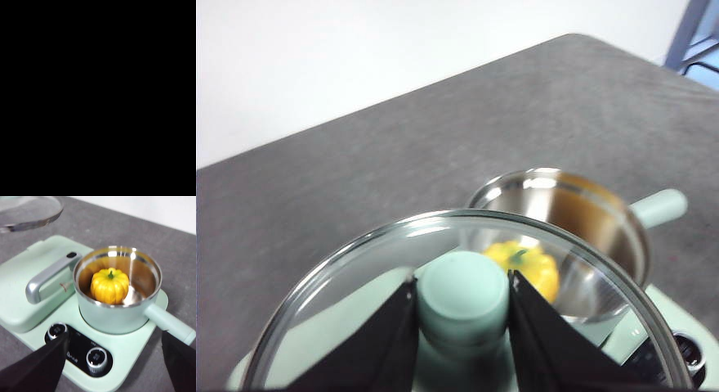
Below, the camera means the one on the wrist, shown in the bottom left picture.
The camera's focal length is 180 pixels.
From the end effector fingertips to the pumpkin located at (109, 285) it is 234 millimeters.
